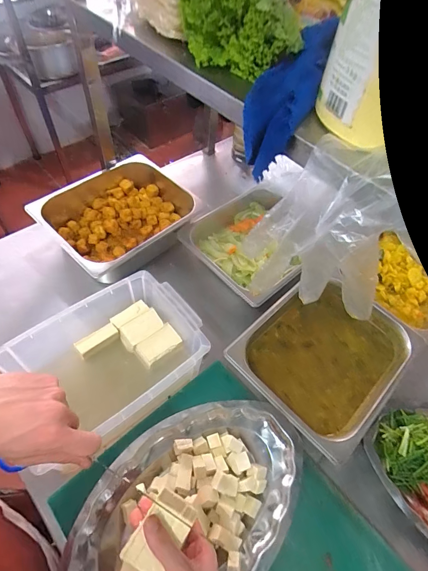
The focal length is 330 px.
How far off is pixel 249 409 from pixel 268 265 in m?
0.293

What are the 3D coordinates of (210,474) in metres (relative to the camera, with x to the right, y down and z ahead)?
(-0.006, 0.299, 0.521)

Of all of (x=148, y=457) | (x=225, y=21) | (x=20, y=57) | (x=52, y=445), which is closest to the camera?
(x=52, y=445)

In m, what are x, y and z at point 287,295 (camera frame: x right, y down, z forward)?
(0.163, 0.023, 0.730)

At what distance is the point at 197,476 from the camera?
52.3 cm

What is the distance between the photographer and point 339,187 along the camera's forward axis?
35.6 centimetres

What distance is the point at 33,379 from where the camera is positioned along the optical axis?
34.9 cm

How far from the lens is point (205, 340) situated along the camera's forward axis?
0.578 metres

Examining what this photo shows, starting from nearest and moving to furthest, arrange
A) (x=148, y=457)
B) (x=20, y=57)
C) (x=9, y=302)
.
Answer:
(x=148, y=457), (x=9, y=302), (x=20, y=57)

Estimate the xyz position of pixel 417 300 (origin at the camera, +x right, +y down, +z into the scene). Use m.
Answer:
(0.522, 0.039, 0.844)

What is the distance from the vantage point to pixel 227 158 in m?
1.176

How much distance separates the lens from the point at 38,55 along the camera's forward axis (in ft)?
6.087

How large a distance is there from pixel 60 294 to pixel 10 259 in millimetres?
183

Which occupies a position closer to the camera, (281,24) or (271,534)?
(281,24)

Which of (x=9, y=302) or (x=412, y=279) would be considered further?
(x=412, y=279)

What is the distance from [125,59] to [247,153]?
6.659ft

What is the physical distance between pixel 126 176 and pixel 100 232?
19.1 cm

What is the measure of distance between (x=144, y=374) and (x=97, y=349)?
11.0cm

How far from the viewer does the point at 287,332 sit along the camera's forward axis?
727 mm

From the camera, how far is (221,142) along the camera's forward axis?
1.184 meters

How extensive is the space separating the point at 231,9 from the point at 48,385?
0.502 metres

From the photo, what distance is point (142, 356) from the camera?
637 mm

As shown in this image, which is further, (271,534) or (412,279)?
(412,279)
